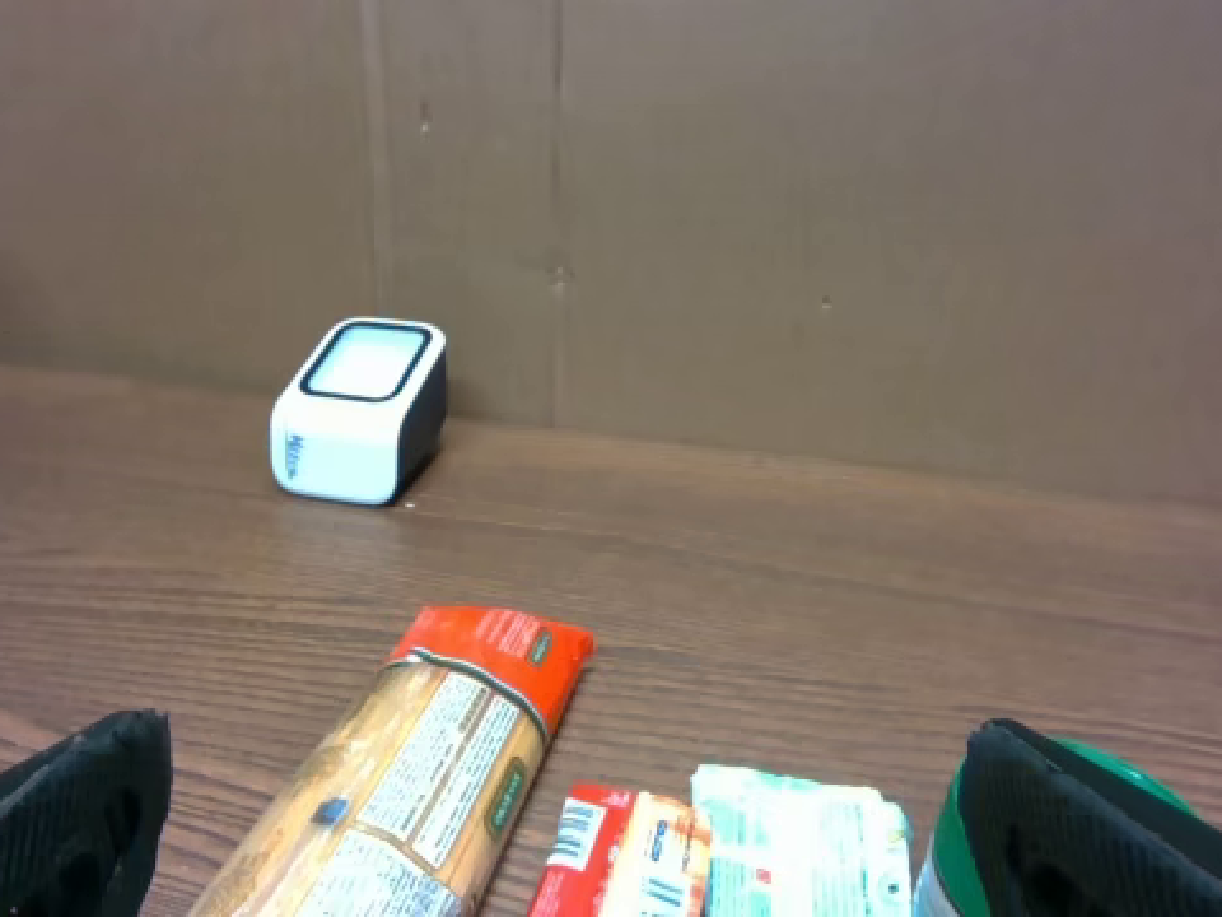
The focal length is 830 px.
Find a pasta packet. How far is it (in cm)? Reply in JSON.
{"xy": [411, 790], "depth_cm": 27.8}
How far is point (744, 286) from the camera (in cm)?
57.6
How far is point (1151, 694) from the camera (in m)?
0.383
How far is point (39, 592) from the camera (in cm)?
43.8
